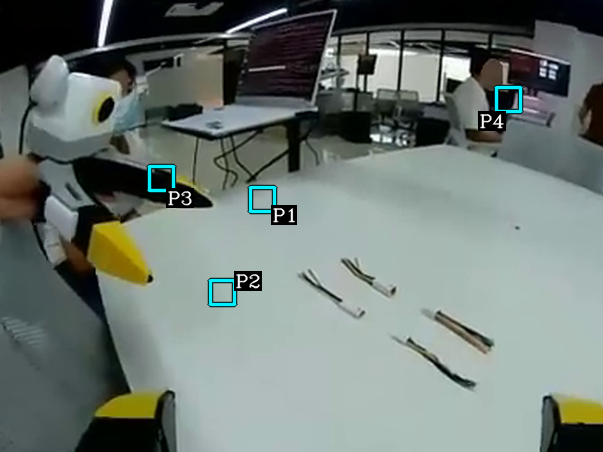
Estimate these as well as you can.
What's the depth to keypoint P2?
0.37 m.

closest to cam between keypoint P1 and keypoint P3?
That's keypoint P3.

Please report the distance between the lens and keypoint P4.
It's roughly 3.66 m from the lens.

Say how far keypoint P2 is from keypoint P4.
Close to 4.79 m.

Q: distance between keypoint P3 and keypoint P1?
approx 0.35 m

